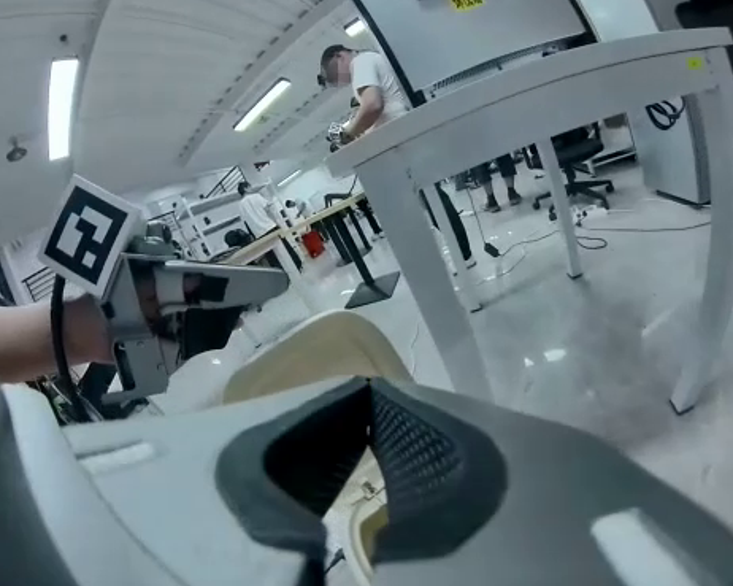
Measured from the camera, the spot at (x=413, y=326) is 1.27 m away.
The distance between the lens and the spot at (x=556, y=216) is 1.36 m.
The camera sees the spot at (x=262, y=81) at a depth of 2.31 m.
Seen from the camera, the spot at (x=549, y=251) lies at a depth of 1.14 m.
